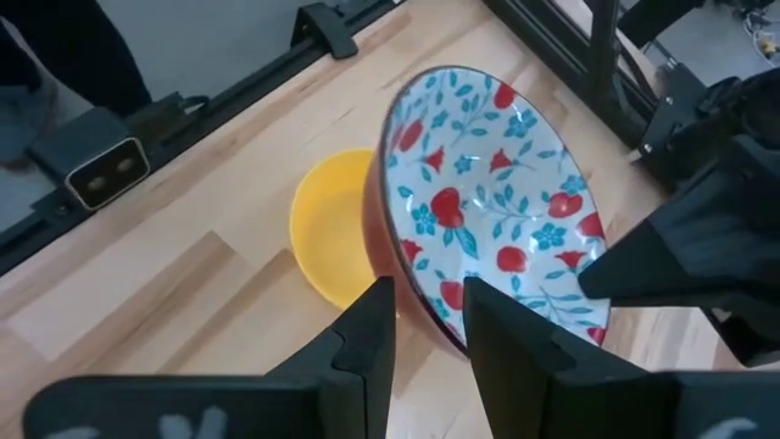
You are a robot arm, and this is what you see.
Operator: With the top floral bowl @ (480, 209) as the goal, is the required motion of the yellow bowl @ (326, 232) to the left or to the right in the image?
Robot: Right
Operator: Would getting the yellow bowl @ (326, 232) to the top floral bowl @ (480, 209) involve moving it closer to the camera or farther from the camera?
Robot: Closer
